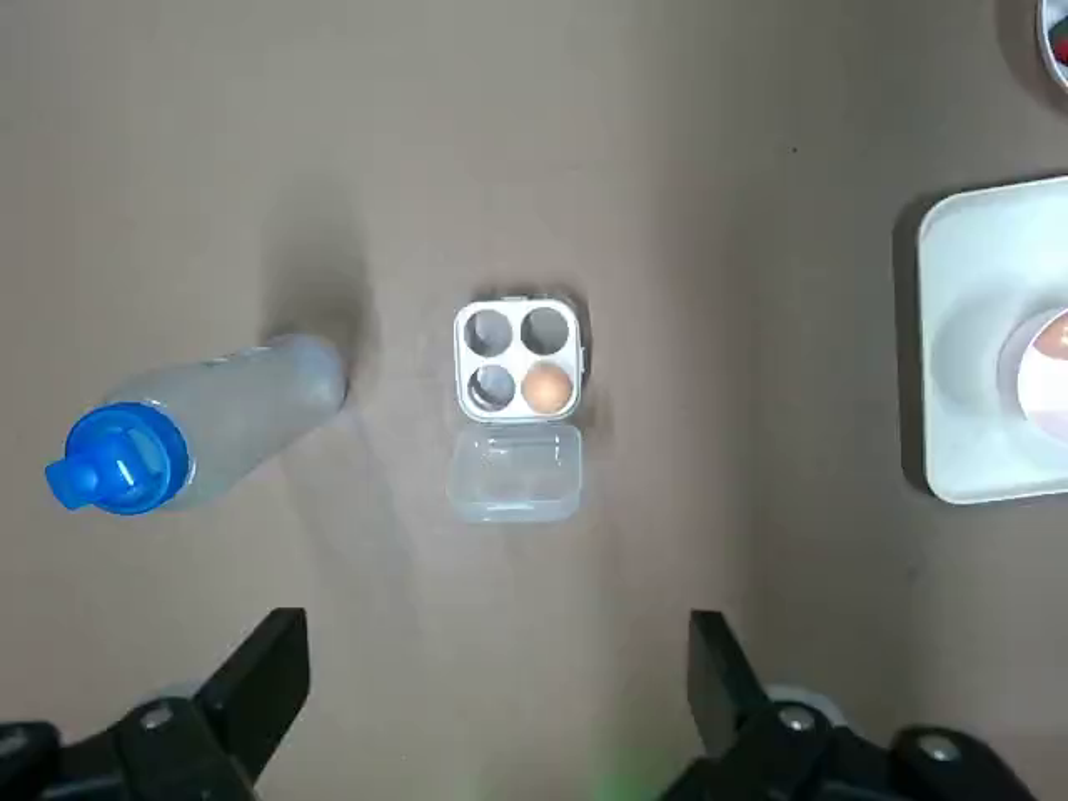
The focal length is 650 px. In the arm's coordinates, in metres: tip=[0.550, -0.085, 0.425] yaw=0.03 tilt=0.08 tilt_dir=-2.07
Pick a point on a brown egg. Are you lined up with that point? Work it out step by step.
Brown egg: pixel (546, 384)
Spot straight below the gripper: (553, 379)
Error right in the picture: about -0.005 m
Error up in the picture: about -0.004 m
Picture right, in the arm's axes = (cos(yaw), sin(yaw)) = (cos(0.03), sin(0.03)) = (1.000, 0.030)
Picture up, in the arm's axes = (-sin(yaw), cos(yaw)) = (-0.030, 1.000)
Move = error right * picture right + error up * picture up = -0.005 * (1.000, 0.030) + (-0.004) * (-0.030, 1.000) = (-0.005, -0.004) m
Goal = tip + move = (0.550, -0.085) + (-0.005, -0.004) = (0.545, -0.089) m
Length of the move = sqrt((-0.005)^2 + (-0.004)^2) = 0.006 m
Lined up (within 0.02 m)? 0.006 < 0.02, so yes
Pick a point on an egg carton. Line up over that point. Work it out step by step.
Egg carton: pixel (506, 334)
Spot straight below the gripper: (553, 379)
Error right in the picture: about -0.041 m
Error up in the picture: about 0.035 m
Picture right, in the arm's axes = (cos(yaw), sin(yaw)) = (cos(0.03), sin(0.03)) = (1.000, 0.030)
Picture up, in the arm's axes = (-sin(yaw), cos(yaw)) = (-0.030, 1.000)
Move = error right * picture right + error up * picture up = -0.041 * (1.000, 0.030) + 0.035 * (-0.030, 1.000) = (-0.042, 0.034) m
Goal = tip + move = (0.550, -0.085) + (-0.042, 0.034) = (0.508, -0.051) m
Length of the move = sqrt((-0.042)^2 + 0.034^2) = 0.054 m
Lined up before moving (within 0.02 m)? 0.054 >= 0.02, so no
